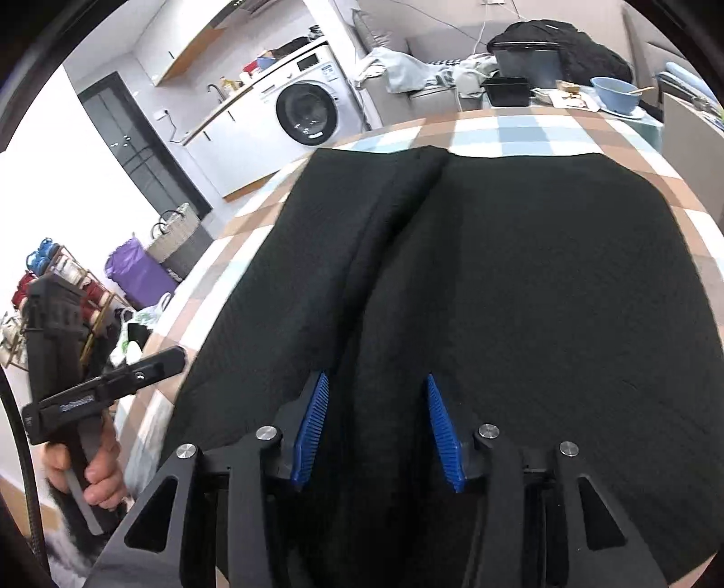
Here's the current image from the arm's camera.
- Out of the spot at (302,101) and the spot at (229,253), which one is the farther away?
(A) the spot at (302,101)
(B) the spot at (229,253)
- A
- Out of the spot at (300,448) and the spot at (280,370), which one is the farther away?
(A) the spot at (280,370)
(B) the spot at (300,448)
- A
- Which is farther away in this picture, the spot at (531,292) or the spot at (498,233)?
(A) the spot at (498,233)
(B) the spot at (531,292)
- A
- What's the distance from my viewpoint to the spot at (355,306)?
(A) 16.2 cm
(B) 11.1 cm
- A
